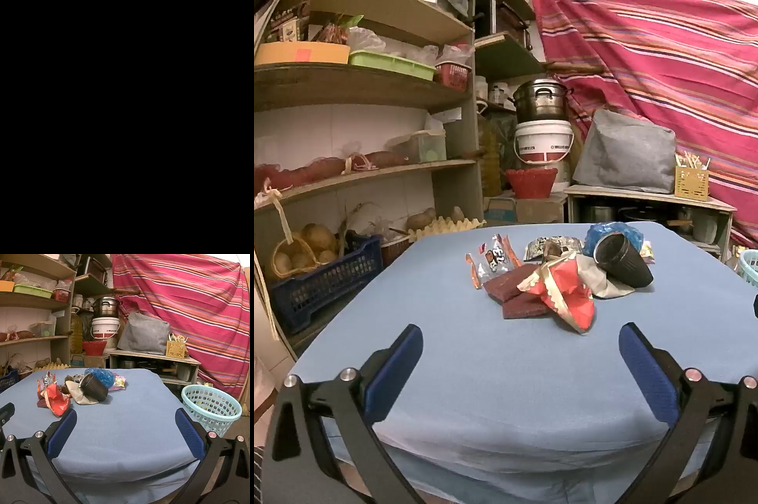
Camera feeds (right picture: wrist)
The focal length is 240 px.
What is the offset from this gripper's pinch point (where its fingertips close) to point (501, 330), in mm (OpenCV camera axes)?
(-13, 57, 144)

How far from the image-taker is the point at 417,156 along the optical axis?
747mm

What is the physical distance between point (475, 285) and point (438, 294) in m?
0.06

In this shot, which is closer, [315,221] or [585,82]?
[315,221]

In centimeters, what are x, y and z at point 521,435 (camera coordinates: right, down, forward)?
(0.9, 14.1, 14.4)

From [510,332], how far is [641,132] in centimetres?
99.4

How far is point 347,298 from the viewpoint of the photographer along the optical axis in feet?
1.62

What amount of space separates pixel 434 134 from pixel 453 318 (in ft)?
2.25

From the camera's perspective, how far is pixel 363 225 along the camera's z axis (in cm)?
75.5

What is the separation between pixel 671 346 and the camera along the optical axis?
7.84 inches

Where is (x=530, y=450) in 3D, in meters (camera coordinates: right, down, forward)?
(0.016, 0.150, 0.133)

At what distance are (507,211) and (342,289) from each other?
0.70 metres

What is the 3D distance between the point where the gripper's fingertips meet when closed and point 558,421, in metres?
0.11

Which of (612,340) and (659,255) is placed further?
(659,255)

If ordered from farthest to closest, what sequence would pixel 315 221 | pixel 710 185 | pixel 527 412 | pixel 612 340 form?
pixel 710 185, pixel 315 221, pixel 612 340, pixel 527 412

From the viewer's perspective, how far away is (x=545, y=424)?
15.1cm

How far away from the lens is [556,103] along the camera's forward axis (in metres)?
1.00

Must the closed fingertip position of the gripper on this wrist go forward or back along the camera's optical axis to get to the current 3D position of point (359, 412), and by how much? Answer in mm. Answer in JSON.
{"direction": "back", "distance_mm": 81}

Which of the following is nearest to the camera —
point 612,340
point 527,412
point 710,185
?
point 527,412

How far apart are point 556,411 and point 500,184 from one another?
1118 mm

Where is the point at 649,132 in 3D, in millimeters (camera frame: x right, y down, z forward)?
(606, -518, 789)

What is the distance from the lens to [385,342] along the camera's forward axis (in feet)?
0.85

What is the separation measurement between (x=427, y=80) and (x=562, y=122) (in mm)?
698

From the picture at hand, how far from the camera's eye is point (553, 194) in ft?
3.46

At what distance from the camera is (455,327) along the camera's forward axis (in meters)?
0.29

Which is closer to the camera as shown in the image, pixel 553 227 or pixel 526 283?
pixel 526 283

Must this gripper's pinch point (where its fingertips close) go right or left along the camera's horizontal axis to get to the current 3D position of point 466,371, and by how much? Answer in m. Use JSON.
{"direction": "left", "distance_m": 0.047}
